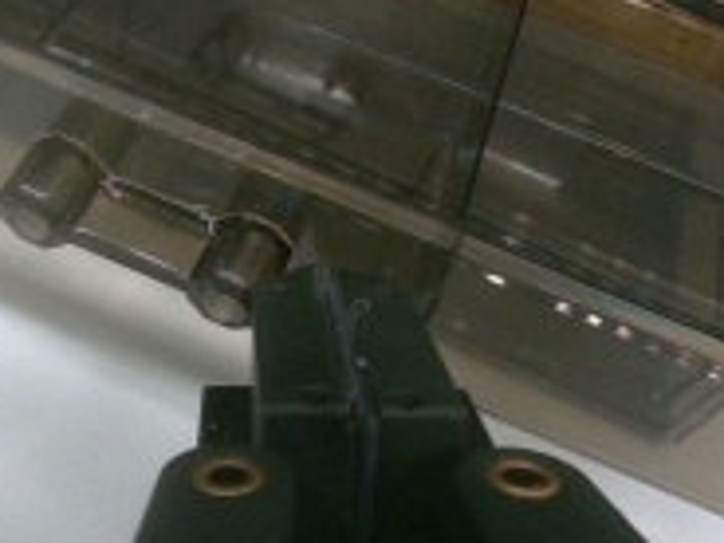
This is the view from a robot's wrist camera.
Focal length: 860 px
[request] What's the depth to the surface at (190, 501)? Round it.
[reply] 7 cm.
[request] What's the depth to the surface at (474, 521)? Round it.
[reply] 7 cm.
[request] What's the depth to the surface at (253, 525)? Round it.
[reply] 6 cm.
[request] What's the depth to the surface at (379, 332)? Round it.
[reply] 9 cm.
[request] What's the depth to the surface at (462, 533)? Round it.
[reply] 7 cm.
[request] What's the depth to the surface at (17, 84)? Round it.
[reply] 9 cm.
